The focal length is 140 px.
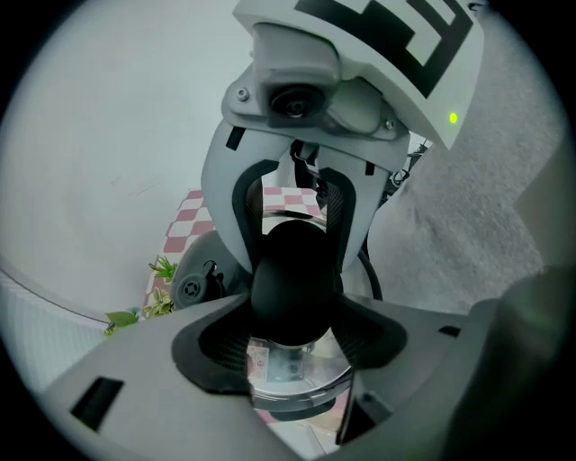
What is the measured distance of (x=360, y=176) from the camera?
3.26 inches

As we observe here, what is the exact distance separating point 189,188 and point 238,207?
25.86 inches

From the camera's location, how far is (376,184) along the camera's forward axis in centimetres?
8.5

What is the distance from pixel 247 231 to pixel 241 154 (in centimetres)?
5.5

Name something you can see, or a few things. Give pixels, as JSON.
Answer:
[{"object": "shiny steel pressure cooker", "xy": [306, 379]}, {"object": "small reddish sticker", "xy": [257, 360]}]

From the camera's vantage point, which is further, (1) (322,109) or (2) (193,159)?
(2) (193,159)

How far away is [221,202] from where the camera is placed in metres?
0.089

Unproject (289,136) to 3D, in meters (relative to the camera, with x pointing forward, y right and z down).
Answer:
(0.068, -0.001, -0.051)

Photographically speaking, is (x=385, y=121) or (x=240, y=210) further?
(x=240, y=210)

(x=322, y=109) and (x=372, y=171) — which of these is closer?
(x=322, y=109)

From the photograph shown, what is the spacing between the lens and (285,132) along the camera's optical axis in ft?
0.214

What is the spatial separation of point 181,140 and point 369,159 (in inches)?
25.63

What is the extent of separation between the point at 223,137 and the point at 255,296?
0.102m

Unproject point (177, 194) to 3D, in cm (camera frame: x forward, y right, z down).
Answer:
(50.7, -51.3, -15.2)

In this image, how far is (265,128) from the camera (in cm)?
6.4

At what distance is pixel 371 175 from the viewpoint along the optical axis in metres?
0.083

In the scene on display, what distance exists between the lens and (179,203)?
508 millimetres

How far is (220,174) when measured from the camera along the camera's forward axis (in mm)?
79
